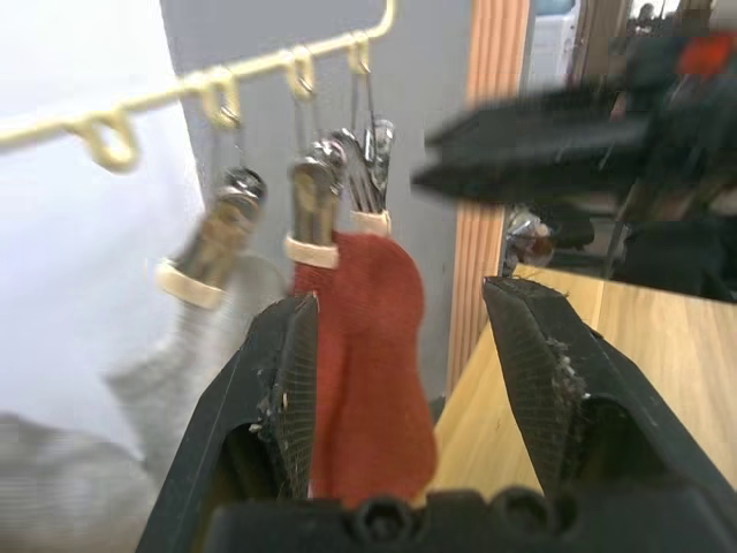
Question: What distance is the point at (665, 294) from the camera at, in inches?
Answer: It's 19.1 inches away.

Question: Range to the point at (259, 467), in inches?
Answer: Depth: 2.6 inches.

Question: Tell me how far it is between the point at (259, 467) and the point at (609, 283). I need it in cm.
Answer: Somewhere around 52.8 centimetres.

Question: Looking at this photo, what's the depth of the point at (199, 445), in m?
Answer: The depth is 0.063 metres.

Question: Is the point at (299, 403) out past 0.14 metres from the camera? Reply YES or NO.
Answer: NO

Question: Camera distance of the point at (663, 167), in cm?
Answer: That's 13.0 centimetres.

